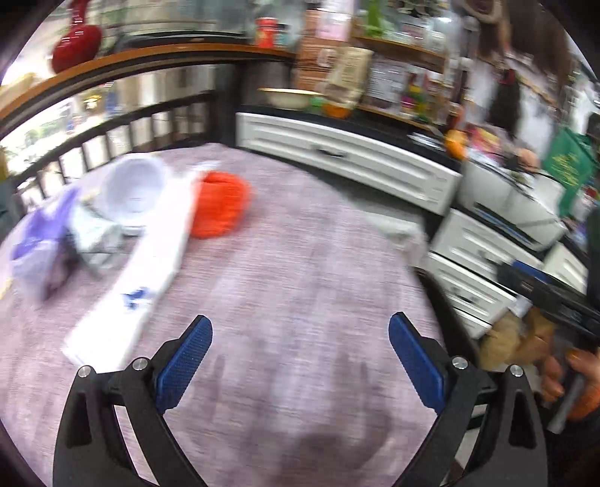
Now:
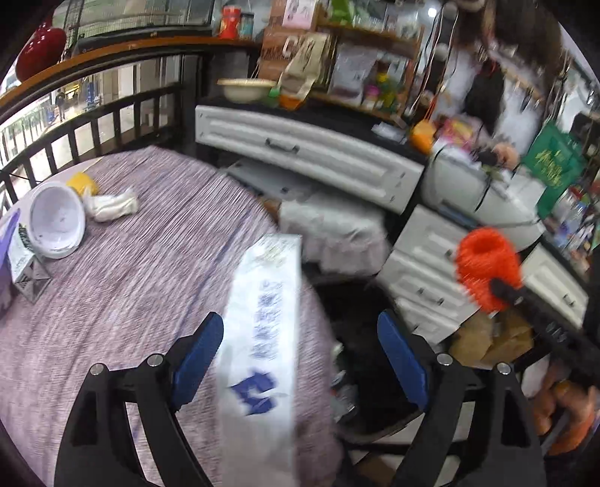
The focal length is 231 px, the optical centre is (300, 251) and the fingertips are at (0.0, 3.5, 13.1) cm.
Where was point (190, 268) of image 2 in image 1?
[304, 244]
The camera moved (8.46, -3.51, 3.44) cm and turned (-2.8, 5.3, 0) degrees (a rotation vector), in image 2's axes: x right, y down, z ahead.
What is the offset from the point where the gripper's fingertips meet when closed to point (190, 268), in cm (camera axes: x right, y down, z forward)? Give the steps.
Match in image 1: (304, 244)
Lens distortion: too large to triangulate
Depth by eye ≈ 19.7 cm
Right of the camera ≈ -10.3 cm
Down from the camera ≈ 1.6 cm
From the fingertips = (right, down, depth) − fingertips = (-10.3, 1.6, 19.7) − (0.0, 3.5, 13.1) = (-10.3, -1.9, 6.6) cm
Is that point where the fingertips would close? no
